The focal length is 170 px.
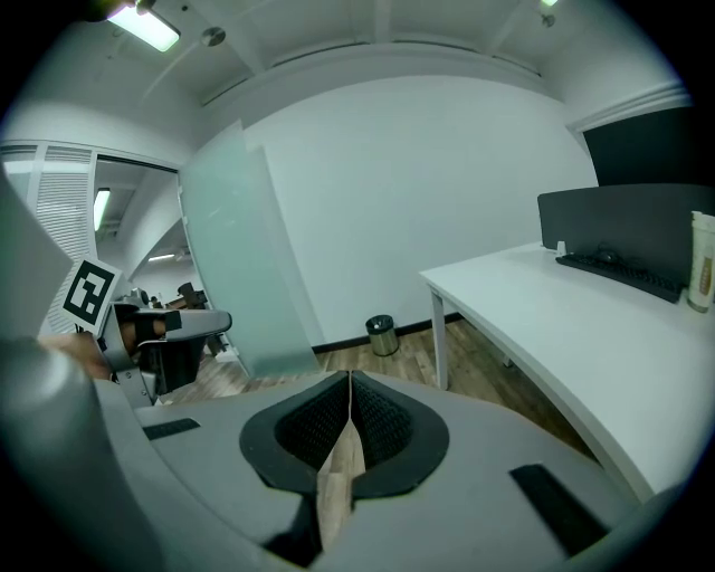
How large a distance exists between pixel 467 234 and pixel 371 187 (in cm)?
92.5

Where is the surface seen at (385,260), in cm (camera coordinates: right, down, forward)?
(26.9, -21.6, 141.1)

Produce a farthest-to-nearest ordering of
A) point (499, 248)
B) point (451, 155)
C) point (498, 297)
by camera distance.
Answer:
point (499, 248), point (451, 155), point (498, 297)

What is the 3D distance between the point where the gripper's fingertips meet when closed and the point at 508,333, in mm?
315

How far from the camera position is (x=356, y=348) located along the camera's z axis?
5.278ft

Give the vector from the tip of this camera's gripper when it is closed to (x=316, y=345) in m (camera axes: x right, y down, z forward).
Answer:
(-0.377, 0.557, 1.562)

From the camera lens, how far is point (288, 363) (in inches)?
55.70

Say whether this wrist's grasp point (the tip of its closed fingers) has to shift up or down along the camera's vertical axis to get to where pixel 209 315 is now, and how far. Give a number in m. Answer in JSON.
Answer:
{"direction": "up", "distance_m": 0.020}

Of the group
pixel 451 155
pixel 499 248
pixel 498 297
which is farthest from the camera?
pixel 499 248

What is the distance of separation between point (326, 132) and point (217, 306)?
73.63 inches

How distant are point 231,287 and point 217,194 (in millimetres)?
805

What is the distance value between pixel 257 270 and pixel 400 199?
4.200 ft

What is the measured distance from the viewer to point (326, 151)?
1217mm

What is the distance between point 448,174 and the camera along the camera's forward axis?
1187 mm

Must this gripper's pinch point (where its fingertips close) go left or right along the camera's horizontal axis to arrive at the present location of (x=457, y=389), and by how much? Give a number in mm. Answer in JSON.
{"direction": "right", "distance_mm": 640}

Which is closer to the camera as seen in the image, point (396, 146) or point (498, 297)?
point (498, 297)

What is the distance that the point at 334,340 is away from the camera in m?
1.646

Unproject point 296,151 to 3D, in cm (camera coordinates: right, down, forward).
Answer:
(-50.9, -119.8, 122.9)

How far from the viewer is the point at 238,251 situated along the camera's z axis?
3.923 feet

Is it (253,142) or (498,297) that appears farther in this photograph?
(253,142)

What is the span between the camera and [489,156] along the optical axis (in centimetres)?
109.2

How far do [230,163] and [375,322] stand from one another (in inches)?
72.97

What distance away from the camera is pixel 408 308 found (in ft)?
4.963

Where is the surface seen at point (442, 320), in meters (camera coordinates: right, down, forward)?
(0.427, 0.162, 0.754)

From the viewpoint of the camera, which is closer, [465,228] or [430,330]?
[465,228]

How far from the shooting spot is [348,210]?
4.368 feet

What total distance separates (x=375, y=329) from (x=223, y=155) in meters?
1.951
